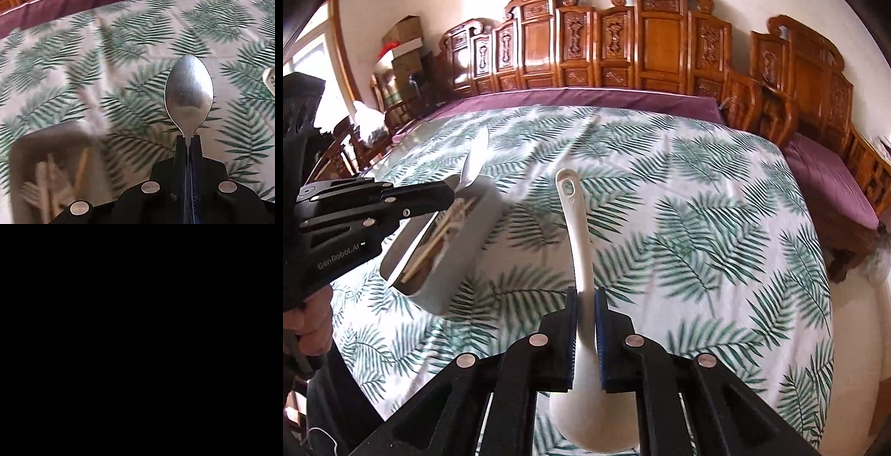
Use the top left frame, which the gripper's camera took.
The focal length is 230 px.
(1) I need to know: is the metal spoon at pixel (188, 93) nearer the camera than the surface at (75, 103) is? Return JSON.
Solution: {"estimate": true}
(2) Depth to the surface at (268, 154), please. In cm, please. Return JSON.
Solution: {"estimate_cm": 25.6}
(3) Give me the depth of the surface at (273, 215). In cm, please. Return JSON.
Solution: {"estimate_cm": 6.5}
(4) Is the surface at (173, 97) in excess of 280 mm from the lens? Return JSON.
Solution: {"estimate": false}
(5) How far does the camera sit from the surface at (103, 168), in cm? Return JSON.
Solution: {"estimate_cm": 28.7}
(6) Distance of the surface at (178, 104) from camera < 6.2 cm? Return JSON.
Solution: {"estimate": false}
